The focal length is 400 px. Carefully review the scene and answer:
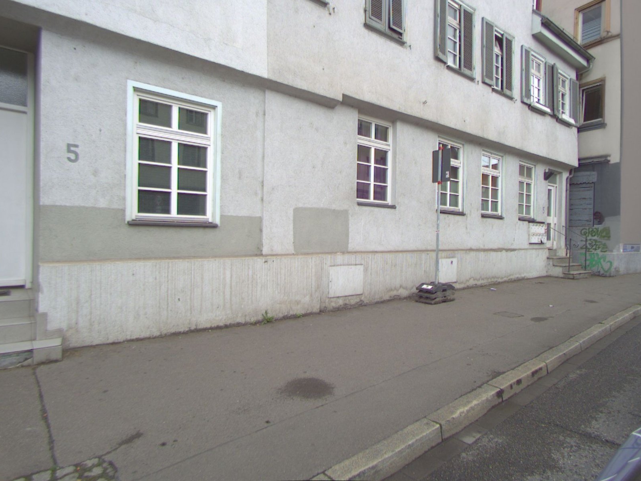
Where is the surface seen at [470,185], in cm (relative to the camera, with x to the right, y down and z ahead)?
(370, -130, 973)

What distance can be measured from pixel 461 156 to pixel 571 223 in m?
7.52

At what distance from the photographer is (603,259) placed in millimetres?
13425

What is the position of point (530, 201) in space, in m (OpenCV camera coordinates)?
(6.43, -1.16, 12.07)

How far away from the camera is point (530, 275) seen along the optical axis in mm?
11610

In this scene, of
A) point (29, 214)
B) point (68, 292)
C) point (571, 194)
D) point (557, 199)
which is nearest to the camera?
point (68, 292)

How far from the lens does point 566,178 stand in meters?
13.4

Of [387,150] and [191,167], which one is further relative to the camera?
[387,150]

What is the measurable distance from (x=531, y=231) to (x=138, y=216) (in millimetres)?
10911

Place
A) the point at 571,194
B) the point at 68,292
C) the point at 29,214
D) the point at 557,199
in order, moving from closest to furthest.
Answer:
1. the point at 68,292
2. the point at 29,214
3. the point at 557,199
4. the point at 571,194

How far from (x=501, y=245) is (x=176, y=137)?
8847 mm

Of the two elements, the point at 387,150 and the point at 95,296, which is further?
the point at 387,150

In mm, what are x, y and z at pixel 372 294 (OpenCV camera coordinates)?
(981, 971, 7412)

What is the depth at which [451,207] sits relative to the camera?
933 centimetres

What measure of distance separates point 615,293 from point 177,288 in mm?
9619

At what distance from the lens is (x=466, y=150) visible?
9.65 metres

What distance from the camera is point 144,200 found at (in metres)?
5.11

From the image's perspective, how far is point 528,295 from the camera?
865 cm

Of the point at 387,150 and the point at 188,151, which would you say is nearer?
the point at 188,151

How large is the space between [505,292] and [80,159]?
857 cm

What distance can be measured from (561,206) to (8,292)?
14.8m

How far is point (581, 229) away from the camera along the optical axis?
46.1 feet

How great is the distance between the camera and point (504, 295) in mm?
8518
